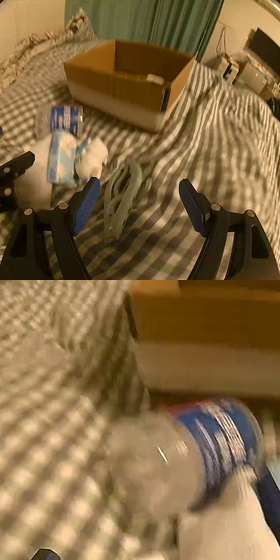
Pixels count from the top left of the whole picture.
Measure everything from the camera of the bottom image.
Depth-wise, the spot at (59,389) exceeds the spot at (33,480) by 8.5 centimeters.
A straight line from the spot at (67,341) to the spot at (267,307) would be 25.7 centimeters long.
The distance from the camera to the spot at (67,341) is 36.9 centimeters.
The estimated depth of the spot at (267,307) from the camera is 17.7 centimeters.
